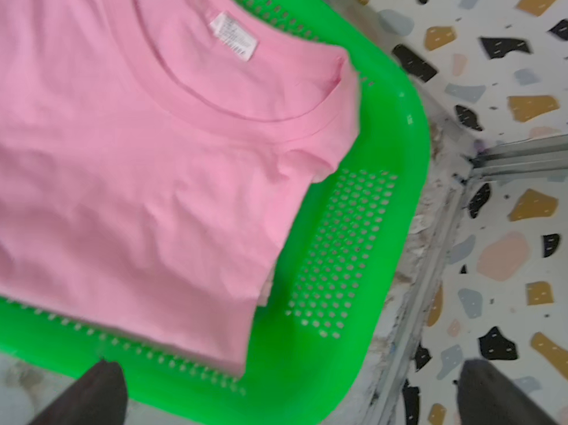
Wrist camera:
How far across, left or right, is the pink t-shirt at (x=84, y=126) from the jaws? (Unit: centimetres) Round it. left 14 centimetres
Find the gripper displacement, left-right and up-down in the camera view, that aligns it with the green basket at (x=317, y=391). (Unit: centimetres) Round it. right 1 centimetre, down 16 centimetres
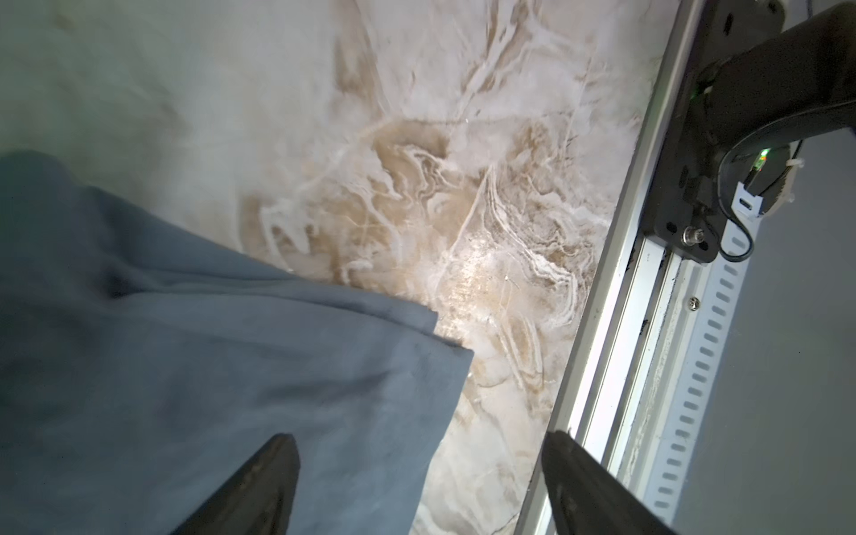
How far across, left or right, is the grey-blue t-shirt at (x=209, y=371) from the jaws? (Unit: centimetres) Round it. left 10 centimetres
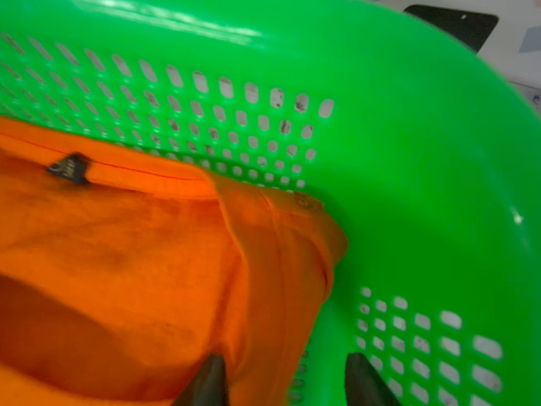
How far across, left or right, is the basket at (x=172, y=14) from the jaws? (Unit: centimetres) Round it. left 3 centimetres
